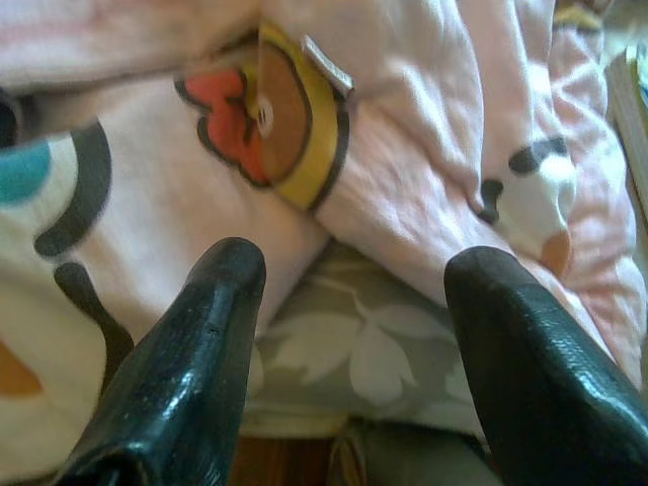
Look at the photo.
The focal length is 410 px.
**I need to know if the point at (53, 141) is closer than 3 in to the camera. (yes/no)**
no

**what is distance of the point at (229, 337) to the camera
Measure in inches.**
2.7 in

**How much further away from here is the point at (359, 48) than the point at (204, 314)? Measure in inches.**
2.7 in

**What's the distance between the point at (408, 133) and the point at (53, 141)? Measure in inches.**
4.8 in

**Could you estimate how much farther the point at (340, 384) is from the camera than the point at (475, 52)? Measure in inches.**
1.3 in

